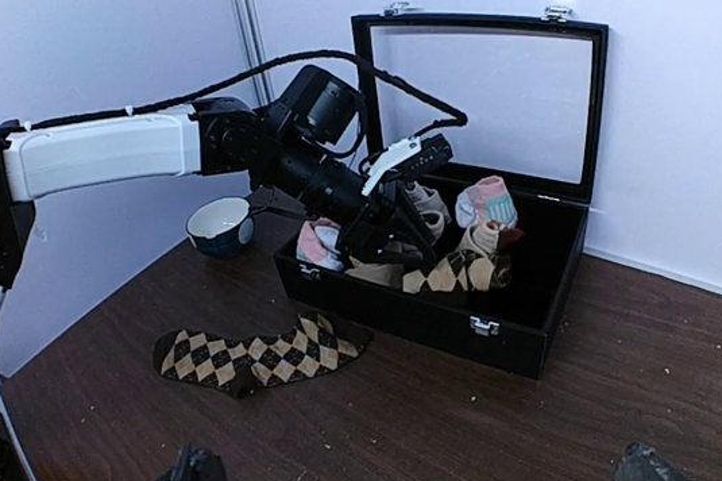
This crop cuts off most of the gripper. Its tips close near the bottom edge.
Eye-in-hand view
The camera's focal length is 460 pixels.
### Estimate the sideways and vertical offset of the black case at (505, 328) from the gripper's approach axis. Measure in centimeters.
9.1 centimeters to the right and 17.7 centimeters down.

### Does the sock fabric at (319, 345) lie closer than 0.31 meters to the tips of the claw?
No.

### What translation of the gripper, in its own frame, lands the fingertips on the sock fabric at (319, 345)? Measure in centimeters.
11.0 centimeters to the left, 23.8 centimeters down and 35.8 centimeters forward.

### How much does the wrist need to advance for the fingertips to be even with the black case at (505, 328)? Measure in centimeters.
30.6 centimeters.

